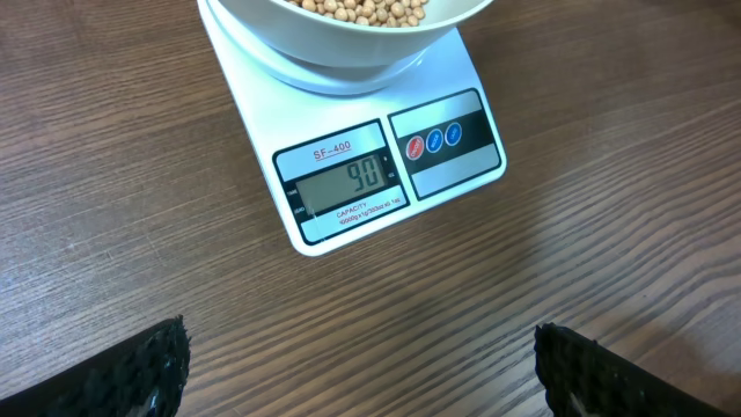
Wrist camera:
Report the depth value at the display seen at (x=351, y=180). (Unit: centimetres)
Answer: 21.8
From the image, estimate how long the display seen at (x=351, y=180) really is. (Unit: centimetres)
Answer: 5.0
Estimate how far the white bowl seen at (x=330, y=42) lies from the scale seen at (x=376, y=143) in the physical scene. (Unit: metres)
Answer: 0.080
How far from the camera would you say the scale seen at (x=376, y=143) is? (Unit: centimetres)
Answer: 22.4
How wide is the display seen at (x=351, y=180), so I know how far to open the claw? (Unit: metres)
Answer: 0.019
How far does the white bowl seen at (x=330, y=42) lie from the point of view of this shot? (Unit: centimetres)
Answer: 15.1
